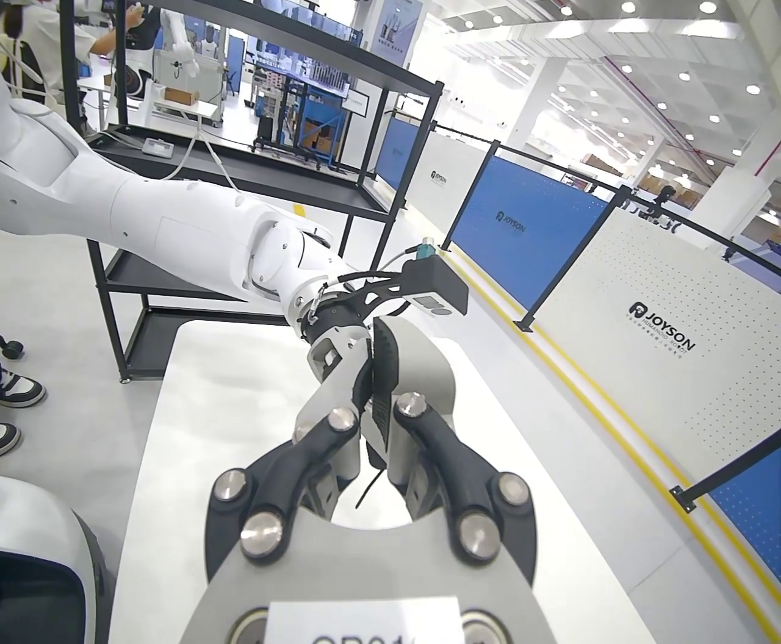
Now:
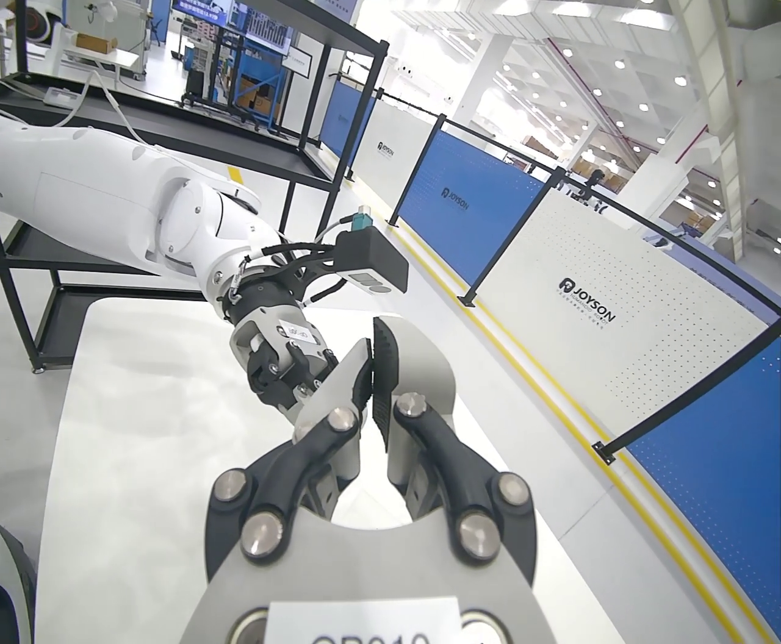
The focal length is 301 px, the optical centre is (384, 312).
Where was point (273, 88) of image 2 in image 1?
[333, 128]
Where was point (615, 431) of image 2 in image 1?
[697, 475]
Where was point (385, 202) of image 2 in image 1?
[438, 228]
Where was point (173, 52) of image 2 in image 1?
[246, 101]
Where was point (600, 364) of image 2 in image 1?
[678, 399]
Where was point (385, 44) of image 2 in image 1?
[440, 84]
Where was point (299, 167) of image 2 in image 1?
[358, 201]
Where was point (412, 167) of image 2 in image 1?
[465, 193]
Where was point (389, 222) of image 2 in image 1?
[442, 247]
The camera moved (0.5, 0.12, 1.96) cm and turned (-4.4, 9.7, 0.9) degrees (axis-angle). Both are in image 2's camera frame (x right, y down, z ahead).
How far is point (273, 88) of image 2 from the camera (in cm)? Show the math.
In image 1: (333, 128)
Lens distortion: too large to triangulate
Depth by eye ≈ 232.7 cm
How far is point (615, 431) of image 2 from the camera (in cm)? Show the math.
In image 1: (697, 475)
Lens distortion: too large to triangulate
Depth by eye ≈ 135.8 cm
